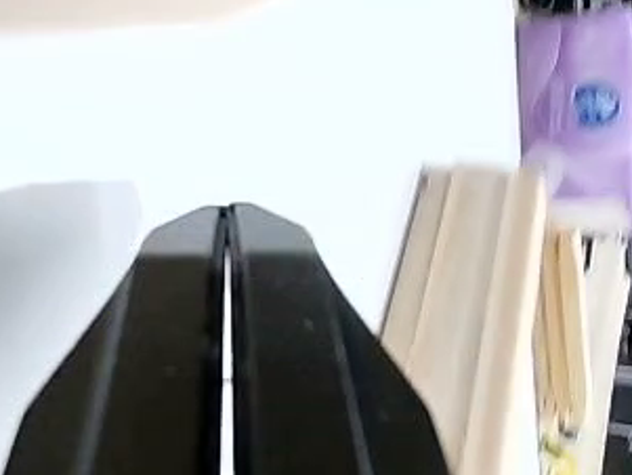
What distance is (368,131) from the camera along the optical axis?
0.714ft

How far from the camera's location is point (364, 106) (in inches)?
8.39

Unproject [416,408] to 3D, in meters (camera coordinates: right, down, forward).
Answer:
(0.010, 0.016, 0.066)

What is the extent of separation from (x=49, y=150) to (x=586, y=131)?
36.8 centimetres

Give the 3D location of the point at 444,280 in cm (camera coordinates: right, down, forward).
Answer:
(4.8, 1.6, 25.3)

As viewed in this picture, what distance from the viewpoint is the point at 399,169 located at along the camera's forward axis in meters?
0.246

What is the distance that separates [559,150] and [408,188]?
18.9 centimetres

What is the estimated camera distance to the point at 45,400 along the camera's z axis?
6.2 centimetres

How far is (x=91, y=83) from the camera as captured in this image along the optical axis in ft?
0.342

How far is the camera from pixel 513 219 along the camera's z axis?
0.856 ft

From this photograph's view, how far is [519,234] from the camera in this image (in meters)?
0.260

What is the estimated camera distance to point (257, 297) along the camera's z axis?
72mm

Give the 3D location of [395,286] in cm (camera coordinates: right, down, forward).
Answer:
(2.9, 1.8, 24.7)

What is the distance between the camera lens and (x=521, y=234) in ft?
0.853
